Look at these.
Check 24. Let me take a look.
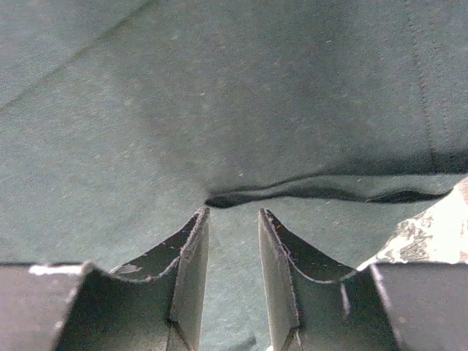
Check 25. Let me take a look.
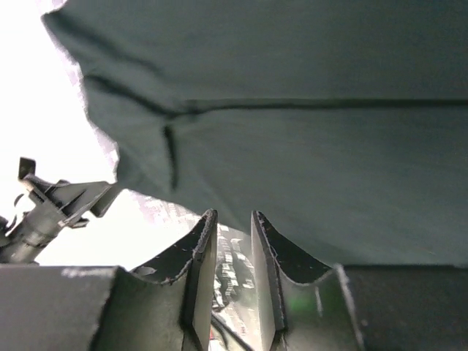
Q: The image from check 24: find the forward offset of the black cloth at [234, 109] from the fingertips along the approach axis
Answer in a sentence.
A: The axial distance from the jaws to the black cloth at [234, 109] is 0.03 meters.
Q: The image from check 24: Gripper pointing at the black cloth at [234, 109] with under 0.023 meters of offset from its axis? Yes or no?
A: No.
